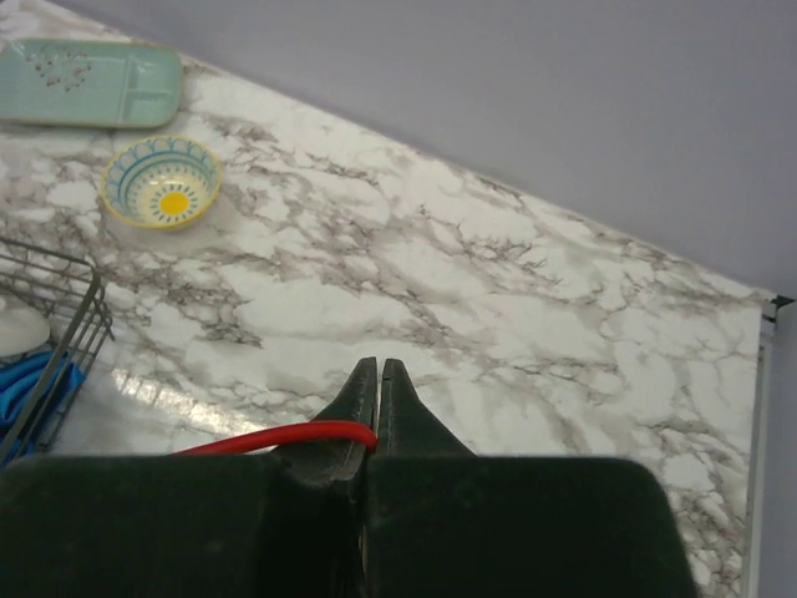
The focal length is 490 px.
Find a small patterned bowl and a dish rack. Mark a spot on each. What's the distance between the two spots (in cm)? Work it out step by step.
Small patterned bowl: at (162, 181), depth ~ 57.3 cm
Dish rack: at (81, 305), depth ~ 40.7 cm
Gap across the image ~ 14.6 cm
Depth gap = 57.3 - 40.7 = 16.6 cm
Total distance = sqrt(gap across the image**2 + depth gap**2) = sqrt(14.6**2 + 16.6**2) = 22.1 cm
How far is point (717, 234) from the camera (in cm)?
59.8
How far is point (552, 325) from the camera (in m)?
0.584
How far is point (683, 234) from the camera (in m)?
0.620
